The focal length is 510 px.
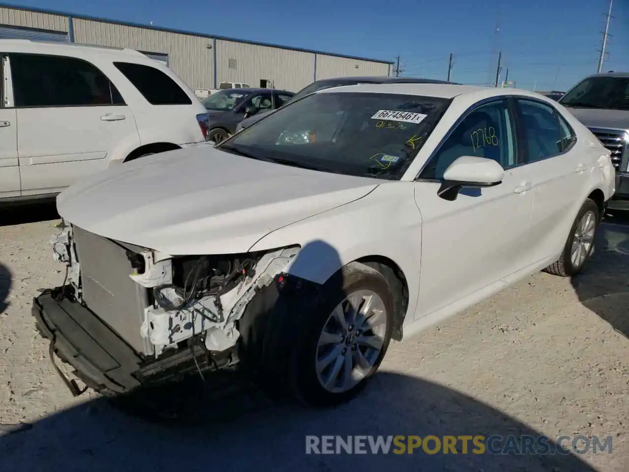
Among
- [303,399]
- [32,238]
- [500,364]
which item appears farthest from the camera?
[32,238]

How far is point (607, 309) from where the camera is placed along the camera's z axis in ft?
14.2

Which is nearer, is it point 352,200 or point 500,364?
point 352,200

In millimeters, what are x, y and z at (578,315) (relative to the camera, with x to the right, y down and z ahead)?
(2176, 659, 4219)

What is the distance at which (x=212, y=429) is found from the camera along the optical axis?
2650mm

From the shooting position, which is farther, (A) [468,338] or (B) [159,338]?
(A) [468,338]

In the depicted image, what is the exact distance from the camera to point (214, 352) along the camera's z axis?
7.95 ft

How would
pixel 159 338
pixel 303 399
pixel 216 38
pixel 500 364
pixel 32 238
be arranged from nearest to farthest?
pixel 159 338, pixel 303 399, pixel 500 364, pixel 32 238, pixel 216 38

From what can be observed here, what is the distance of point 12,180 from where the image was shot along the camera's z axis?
516 cm

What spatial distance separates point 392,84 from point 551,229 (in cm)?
176

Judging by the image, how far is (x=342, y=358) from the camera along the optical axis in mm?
2746

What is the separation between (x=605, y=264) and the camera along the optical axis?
5.40 m

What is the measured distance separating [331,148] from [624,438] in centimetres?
237

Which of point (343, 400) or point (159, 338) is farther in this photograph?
point (343, 400)

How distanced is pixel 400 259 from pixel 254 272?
34.0 inches

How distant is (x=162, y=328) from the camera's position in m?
2.18

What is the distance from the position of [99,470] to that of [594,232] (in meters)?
4.75

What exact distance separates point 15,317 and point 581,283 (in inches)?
191

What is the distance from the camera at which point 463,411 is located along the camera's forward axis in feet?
9.53

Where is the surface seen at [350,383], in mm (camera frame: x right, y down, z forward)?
(201, 822, 2846)

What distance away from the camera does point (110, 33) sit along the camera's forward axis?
26.1m

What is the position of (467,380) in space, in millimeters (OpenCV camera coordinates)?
(958, 903, 3201)

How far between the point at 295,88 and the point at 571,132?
34.0 meters
